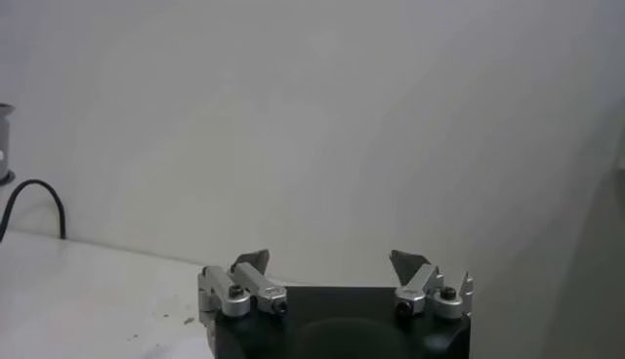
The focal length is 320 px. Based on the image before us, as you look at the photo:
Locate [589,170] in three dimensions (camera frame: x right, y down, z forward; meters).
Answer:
(0.397, -0.016, 0.461)

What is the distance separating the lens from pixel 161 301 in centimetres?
41.2

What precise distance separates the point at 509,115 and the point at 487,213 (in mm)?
146

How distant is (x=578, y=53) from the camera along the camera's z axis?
0.440 meters

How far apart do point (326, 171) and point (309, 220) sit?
0.276 feet

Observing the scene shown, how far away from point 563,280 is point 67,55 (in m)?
0.859

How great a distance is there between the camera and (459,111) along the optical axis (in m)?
0.464

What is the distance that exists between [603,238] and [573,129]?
17.1 cm

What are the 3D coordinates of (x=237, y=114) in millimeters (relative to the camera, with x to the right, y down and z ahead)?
(-122, -103, 498)

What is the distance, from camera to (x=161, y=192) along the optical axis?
0.525 m

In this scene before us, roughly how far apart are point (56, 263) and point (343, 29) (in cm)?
54.2

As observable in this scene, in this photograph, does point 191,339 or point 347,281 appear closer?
point 191,339

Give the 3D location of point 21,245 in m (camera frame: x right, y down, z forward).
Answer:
(-0.466, 0.102, 0.503)

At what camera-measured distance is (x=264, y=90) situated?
19.20 inches

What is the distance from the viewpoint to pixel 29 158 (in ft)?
1.757

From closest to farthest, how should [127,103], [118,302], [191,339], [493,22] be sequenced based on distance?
[191,339], [118,302], [493,22], [127,103]

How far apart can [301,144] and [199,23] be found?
24.5 cm

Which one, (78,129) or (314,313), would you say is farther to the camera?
(78,129)

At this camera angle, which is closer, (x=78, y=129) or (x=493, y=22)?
(x=493, y=22)

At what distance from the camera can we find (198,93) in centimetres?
50.1

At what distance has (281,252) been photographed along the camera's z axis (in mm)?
520

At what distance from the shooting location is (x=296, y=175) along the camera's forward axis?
1.641 ft

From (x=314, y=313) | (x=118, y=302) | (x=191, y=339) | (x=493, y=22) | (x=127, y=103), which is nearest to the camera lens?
(x=314, y=313)
